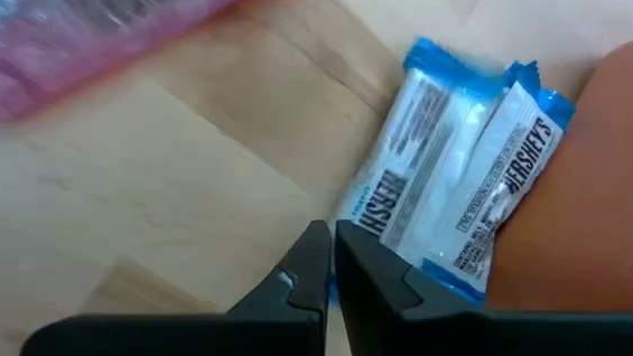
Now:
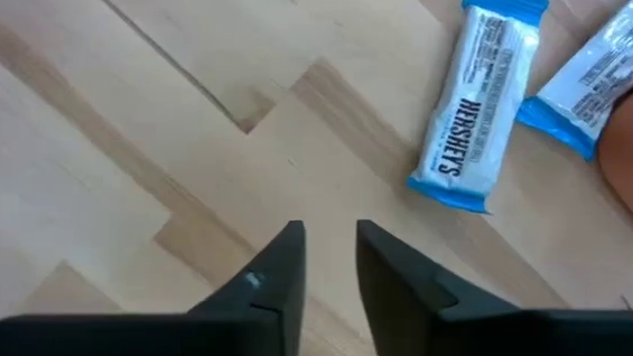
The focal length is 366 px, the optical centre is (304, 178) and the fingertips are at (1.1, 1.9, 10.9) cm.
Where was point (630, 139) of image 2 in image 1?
[511, 277]
